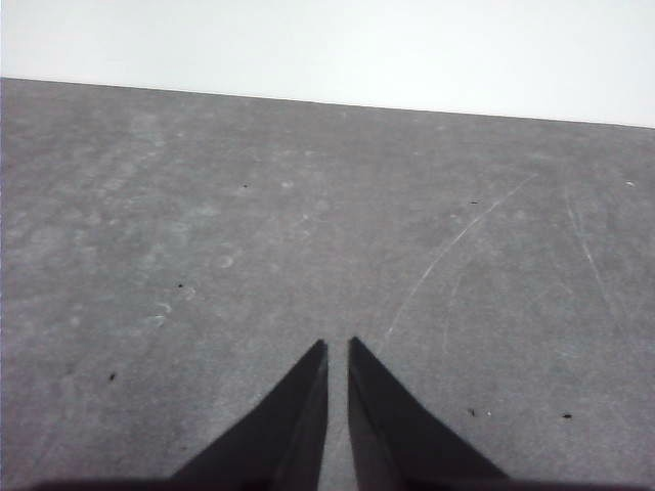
The distance separating the surface at (x=365, y=323) and the surface at (x=27, y=429) is roughly 7.6 inches.
The distance separating the surface at (x=61, y=376) and the surface at (x=270, y=32) is roughly 21.3 inches.
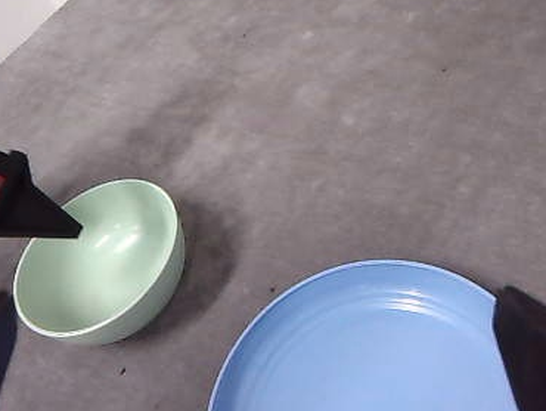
The distance separating the surface at (x=36, y=340) and the surface at (x=235, y=289) is roughly 6.6 inches.
The distance separating the surface at (x=329, y=317) and the surface at (x=344, y=104) is roughly 8.2 inches.
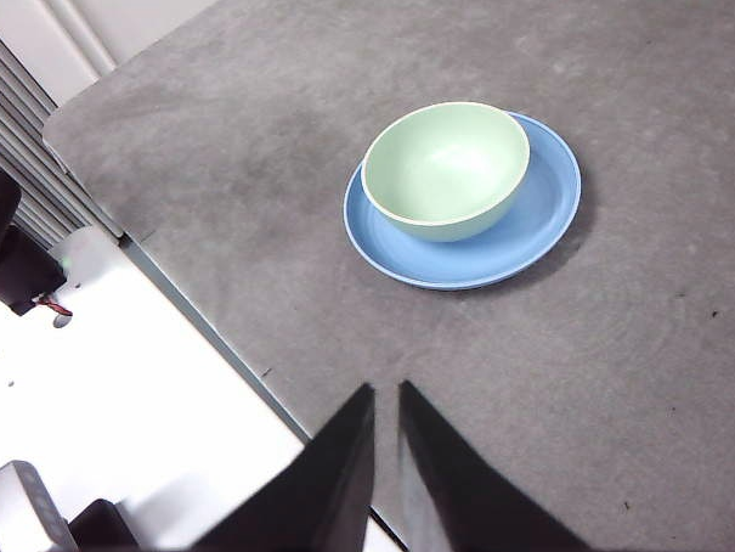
The distance separating the surface at (x=642, y=435) and the surface at (x=73, y=93) is roughly 56.3 inches.
The distance separating the surface at (x=113, y=324) and the surface at (x=543, y=125) is roughly 16.5 inches.
